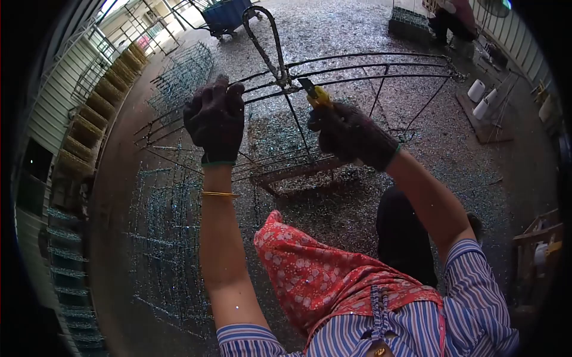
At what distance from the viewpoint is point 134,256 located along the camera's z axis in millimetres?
683

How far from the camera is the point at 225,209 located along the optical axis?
0.874ft

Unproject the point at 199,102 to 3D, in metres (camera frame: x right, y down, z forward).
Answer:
(-0.154, -0.130, 0.262)

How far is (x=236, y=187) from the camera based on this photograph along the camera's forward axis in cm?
98.4

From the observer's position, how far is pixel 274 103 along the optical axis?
3.636ft

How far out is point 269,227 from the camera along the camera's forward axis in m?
0.444

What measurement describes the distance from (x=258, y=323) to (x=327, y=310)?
223 mm

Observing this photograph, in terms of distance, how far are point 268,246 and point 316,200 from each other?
471 mm

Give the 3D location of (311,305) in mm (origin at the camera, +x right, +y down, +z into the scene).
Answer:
(48, 294, 351)

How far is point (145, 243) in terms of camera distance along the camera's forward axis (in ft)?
2.379

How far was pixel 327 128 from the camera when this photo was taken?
245 mm

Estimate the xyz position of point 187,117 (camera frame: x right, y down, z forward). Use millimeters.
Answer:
(-182, -109, 271)

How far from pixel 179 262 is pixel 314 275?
0.639m

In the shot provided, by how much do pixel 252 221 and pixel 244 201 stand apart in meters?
0.126

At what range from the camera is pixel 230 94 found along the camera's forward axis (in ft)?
0.839

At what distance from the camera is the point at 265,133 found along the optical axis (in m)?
0.729
